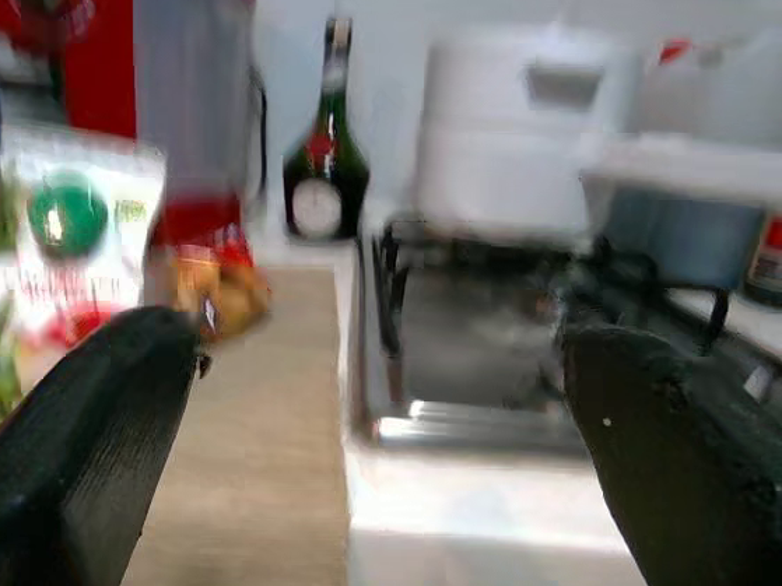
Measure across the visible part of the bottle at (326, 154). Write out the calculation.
Physical span ≈ 22.6 cm
Endpoints: (326, 27), (326, 239)
Span in the image = 239 - 27 = 212 px
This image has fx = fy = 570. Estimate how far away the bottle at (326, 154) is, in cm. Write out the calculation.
Depth = focal length · physical span / span in the image = 570 · 22.6 / 212 = 60.8 cm
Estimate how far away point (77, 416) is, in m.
0.064
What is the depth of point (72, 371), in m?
0.071
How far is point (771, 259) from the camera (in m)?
0.522
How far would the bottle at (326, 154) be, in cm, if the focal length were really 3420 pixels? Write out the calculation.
Depth = focal length · physical span / span in the image = 3420 · 22.6 / 212 = 364.6 cm
